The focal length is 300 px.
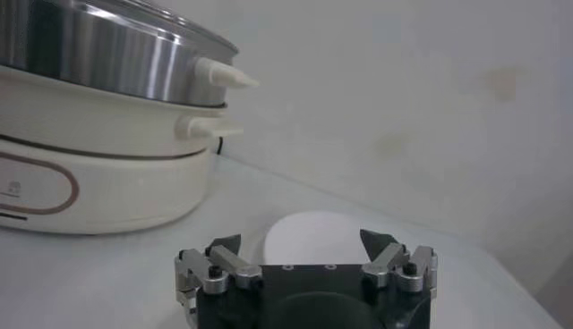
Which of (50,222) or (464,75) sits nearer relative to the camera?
(50,222)

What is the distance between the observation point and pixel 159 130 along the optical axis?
0.943 feet

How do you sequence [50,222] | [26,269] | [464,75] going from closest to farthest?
[26,269]
[50,222]
[464,75]

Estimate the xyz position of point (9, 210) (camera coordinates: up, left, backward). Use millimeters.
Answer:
(-36, 247, -258)

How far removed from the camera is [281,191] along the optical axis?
58.7cm

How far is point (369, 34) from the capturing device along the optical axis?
586 mm

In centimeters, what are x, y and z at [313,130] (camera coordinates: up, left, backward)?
(8.7, -5.5, -64.6)

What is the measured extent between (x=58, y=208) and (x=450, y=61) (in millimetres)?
651

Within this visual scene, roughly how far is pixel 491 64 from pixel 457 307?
45.0 centimetres

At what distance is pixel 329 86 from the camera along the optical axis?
24.46 inches

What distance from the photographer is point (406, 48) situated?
57.7cm

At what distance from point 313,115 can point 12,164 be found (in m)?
0.50

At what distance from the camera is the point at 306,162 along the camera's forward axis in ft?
2.17

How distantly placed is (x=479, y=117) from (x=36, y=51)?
0.67m

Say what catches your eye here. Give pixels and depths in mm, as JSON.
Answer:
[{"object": "steamer", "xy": [98, 152], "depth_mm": 263}]

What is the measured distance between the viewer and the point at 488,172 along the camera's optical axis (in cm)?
59.2

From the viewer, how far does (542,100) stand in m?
0.55
